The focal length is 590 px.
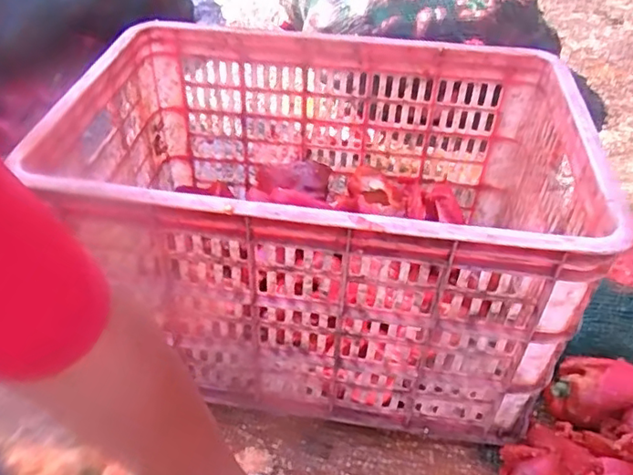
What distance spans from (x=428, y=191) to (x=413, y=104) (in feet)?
0.399

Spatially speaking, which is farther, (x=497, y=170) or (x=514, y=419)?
(x=497, y=170)

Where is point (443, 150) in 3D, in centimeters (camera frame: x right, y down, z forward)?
(17.3, -11.8, 81.5)

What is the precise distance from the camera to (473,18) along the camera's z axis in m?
1.063

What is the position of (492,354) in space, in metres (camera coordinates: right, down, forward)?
(0.163, 0.109, 0.551)

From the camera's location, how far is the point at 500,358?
550 mm

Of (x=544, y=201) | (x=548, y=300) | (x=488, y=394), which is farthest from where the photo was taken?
(x=544, y=201)

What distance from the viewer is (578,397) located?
65.0 centimetres

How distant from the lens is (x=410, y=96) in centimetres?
75.5

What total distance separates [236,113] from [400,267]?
1.344 ft

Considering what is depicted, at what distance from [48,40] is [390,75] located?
878 millimetres

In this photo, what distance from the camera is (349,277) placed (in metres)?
0.508

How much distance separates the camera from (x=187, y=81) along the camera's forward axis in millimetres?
783

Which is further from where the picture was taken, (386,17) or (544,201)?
(386,17)

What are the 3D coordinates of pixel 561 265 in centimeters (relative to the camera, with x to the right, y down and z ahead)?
(18.6, 2.2, 45.4)

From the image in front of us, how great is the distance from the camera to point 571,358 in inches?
26.84

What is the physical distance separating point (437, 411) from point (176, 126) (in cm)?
51.0

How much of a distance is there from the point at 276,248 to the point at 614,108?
3.194 feet

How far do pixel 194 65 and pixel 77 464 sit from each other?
49.7 centimetres

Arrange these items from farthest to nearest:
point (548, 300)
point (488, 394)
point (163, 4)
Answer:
point (163, 4), point (488, 394), point (548, 300)

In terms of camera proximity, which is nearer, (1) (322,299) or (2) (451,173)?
(1) (322,299)

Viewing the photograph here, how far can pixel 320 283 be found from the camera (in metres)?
0.521

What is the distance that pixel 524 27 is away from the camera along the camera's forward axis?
1.109m
